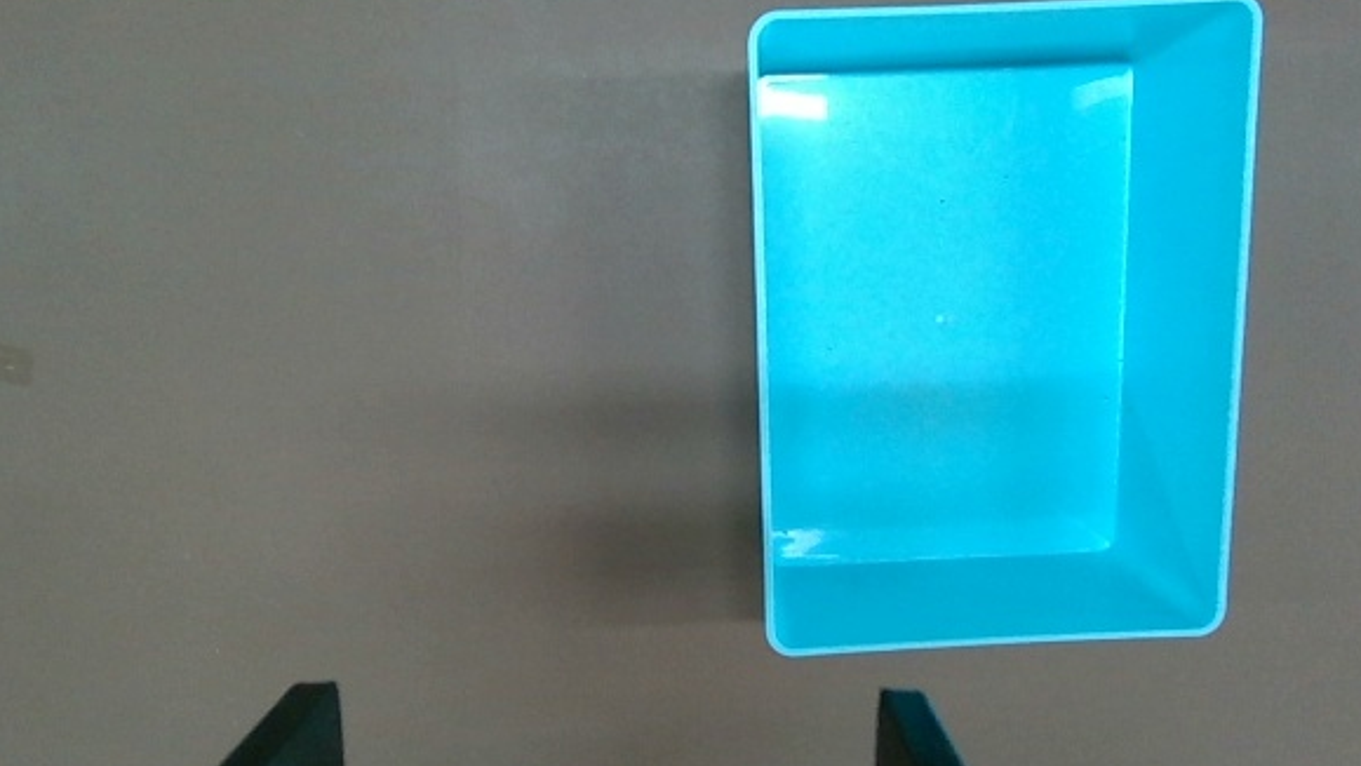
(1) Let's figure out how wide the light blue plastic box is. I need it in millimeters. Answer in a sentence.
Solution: I'd estimate 254mm.
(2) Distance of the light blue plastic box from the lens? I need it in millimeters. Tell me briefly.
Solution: About 485mm.
